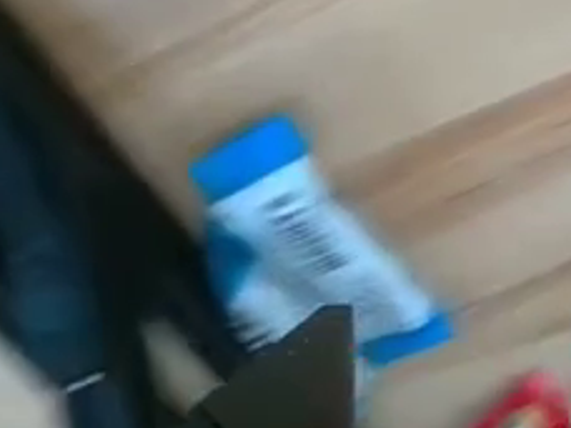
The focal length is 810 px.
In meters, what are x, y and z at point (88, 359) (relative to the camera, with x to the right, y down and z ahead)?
(-0.048, 0.036, 0.210)

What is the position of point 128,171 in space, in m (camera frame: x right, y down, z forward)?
(-0.045, -0.013, 0.245)

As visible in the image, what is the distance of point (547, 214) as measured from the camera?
0.23 meters

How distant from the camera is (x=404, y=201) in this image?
0.793 feet

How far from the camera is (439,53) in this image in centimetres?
21.0

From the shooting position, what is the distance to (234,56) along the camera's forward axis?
222mm

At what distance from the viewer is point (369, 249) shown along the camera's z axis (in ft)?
0.79

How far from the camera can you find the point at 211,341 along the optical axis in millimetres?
264

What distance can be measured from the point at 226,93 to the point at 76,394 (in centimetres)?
8.8

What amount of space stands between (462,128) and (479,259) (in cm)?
4.8

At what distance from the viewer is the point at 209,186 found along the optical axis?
0.23 metres

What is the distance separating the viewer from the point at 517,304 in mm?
259

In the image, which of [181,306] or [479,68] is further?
[181,306]

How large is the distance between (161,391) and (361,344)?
0.07m

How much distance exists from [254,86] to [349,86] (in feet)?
0.09

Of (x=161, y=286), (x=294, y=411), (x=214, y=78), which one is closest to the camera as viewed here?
(x=294, y=411)

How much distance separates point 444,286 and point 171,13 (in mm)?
119

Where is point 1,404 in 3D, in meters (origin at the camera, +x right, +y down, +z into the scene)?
(-0.108, 0.074, 0.332)

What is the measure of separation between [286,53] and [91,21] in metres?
0.05

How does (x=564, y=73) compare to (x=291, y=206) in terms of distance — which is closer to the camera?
(x=564, y=73)

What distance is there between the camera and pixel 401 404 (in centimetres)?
29.8

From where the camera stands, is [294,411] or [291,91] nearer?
[294,411]

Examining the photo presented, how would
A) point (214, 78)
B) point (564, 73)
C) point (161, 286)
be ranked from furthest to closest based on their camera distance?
point (161, 286) → point (214, 78) → point (564, 73)
